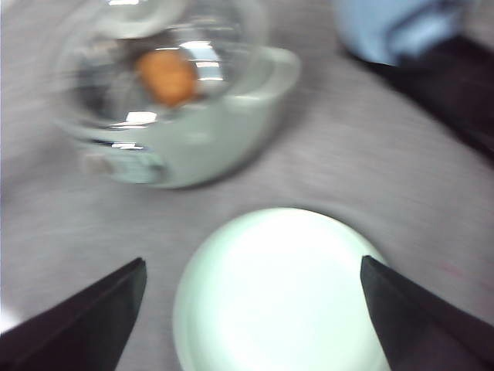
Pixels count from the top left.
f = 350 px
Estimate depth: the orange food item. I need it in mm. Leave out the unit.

397

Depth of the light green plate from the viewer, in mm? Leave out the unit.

349

